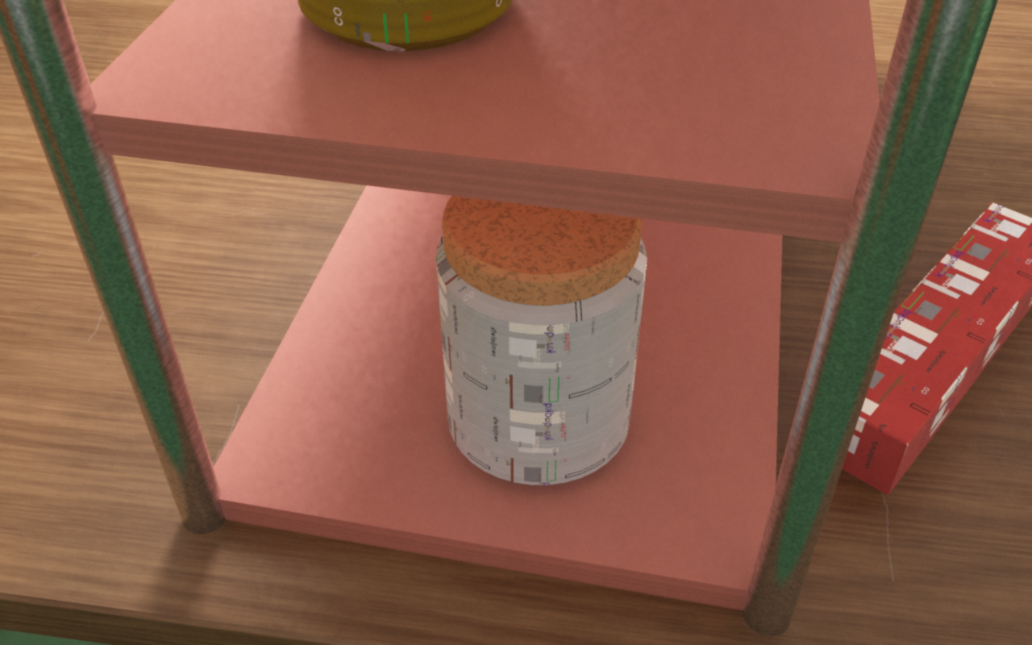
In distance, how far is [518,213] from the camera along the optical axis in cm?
39.6

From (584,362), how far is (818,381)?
0.104 metres

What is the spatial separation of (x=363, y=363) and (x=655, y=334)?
0.149m

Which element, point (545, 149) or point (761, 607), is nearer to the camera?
point (545, 149)

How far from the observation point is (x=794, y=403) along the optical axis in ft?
1.659

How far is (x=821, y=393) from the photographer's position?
0.319 m

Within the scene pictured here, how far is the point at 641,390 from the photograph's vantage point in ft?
1.615

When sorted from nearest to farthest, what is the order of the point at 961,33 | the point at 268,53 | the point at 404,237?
the point at 961,33
the point at 268,53
the point at 404,237

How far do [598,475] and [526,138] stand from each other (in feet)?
0.647

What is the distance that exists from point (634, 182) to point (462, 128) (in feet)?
0.183

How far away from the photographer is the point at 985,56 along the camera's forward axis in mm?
764

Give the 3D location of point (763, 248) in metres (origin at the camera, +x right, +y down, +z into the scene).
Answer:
(0.139, -0.041, 0.572)

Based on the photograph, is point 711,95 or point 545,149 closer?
point 545,149

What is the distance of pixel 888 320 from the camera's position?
297 mm

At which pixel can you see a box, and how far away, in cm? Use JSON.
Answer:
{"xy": [942, 343], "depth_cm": 48.4}

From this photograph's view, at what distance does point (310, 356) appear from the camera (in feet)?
1.674

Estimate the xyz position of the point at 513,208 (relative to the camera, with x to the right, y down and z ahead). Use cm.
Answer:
(-0.1, -4.5, 39.9)

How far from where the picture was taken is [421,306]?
0.537 meters
